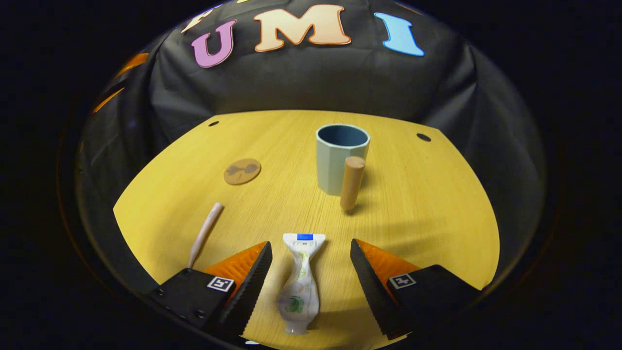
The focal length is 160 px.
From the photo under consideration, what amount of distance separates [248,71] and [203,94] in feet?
0.830

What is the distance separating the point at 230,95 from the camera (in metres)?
0.556

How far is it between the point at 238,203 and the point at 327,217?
0.494ft

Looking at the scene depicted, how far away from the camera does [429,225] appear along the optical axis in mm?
188

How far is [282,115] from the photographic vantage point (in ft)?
1.780

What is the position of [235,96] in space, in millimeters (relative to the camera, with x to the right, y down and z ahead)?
(-353, -433, 562)

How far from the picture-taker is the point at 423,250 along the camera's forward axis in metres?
0.160

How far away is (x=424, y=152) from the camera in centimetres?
33.6

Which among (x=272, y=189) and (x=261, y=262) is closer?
(x=261, y=262)

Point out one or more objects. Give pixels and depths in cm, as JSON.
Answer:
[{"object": "upright pale blue-green cup", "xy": [335, 160], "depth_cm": 20.5}, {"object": "pale toothbrush", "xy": [204, 231], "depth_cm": 19.2}, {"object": "wooden handle", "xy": [352, 182], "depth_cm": 17.2}, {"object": "wooden desktop", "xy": [427, 204], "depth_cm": 21.8}, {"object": "round brown coaster", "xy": [242, 171], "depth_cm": 30.2}, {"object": "white toothpaste tube", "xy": [298, 287], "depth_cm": 12.6}]

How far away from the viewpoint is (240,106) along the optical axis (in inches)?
23.62

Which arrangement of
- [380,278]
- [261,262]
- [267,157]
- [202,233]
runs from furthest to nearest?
[267,157] > [202,233] > [261,262] > [380,278]

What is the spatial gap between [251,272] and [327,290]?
0.367 ft

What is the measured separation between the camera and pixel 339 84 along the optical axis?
0.478 meters

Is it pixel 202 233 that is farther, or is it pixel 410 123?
pixel 410 123

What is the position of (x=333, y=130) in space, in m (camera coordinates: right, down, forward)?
(0.036, -0.092, 0.244)

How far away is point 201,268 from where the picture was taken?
15.1cm

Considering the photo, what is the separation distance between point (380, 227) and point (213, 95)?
84.5cm
